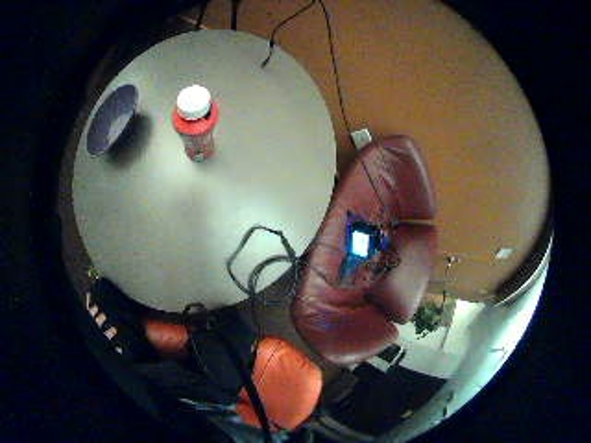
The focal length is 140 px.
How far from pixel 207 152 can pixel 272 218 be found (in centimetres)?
22.2

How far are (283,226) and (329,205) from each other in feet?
0.641

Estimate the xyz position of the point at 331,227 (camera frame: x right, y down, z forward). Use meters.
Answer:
(0.110, 0.051, 0.478)

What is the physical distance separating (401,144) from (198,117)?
26.94 inches

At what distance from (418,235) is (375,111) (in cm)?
75.3

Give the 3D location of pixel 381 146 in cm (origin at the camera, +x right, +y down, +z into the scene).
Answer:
(35.8, -29.4, 52.2)

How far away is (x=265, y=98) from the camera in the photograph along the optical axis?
315mm

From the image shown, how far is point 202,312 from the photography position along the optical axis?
0.265m

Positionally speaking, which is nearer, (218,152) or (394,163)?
(218,152)

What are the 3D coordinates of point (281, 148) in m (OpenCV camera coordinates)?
(-0.051, -0.179, 0.363)

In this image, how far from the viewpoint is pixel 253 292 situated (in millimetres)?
332

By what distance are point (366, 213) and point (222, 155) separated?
0.559 m

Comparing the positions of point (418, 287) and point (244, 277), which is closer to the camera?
point (244, 277)

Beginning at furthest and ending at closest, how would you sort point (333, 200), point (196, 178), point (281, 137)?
point (333, 200), point (281, 137), point (196, 178)

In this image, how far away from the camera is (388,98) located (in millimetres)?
383

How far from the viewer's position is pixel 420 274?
0.606 m

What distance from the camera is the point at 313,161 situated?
0.427m

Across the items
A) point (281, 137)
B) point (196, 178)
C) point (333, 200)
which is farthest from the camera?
point (333, 200)

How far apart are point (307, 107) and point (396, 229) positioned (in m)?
0.870

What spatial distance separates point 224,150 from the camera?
0.919 feet

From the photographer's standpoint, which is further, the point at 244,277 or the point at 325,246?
the point at 325,246

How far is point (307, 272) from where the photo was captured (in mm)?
425

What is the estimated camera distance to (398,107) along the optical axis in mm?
391
